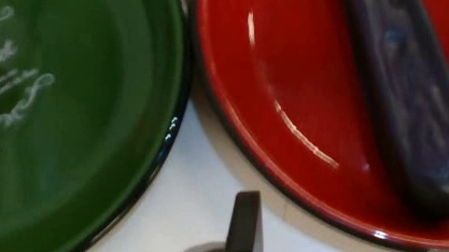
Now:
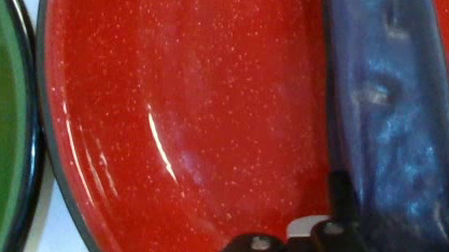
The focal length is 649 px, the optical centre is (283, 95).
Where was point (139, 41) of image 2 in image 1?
[245, 10]
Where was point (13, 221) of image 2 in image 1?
[174, 112]
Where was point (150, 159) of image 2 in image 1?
[254, 84]
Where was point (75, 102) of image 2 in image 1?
[213, 41]
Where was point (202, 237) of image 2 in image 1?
[288, 135]
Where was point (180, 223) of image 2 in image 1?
[274, 125]
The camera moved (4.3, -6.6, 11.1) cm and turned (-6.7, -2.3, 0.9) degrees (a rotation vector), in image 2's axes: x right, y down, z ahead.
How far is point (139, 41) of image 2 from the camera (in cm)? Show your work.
Match in image 1: (245, 10)
Lens distortion: small
Corrected for the turn = (245, 10) rotated by (6.7, 2.3, -0.9) degrees = (269, -68)
Disparity in x = 269 - 139 = 130 px
Pixels from centre = 269 - 283 = -14 px
Depth = (focal length × move right - pixels from centre × move ahead) / disparity = (649 × 4.3 - (-14) × 11.1) / 130 = (2790.7 - (-155.4)) / 130 = 2946.1 / 130 = 22.7 cm
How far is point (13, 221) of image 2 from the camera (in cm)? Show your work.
Match in image 1: (174, 112)
Lens distortion: small
Corrected for the turn = (174, 112) rotated by (6.7, 2.3, -0.9) degrees = (200, 38)
Disparity in x = 200 - 13 = 187 px
Pixels from centre = 200 - 283 = -83 px
Depth = (focal length × move right - pixels from centre × move ahead) / disparity = (649 × 4.3 - (-83) × 11.1) / 187 = (2790.7 - (-921.3)) / 187 = 3712 / 187 = 19.9 cm
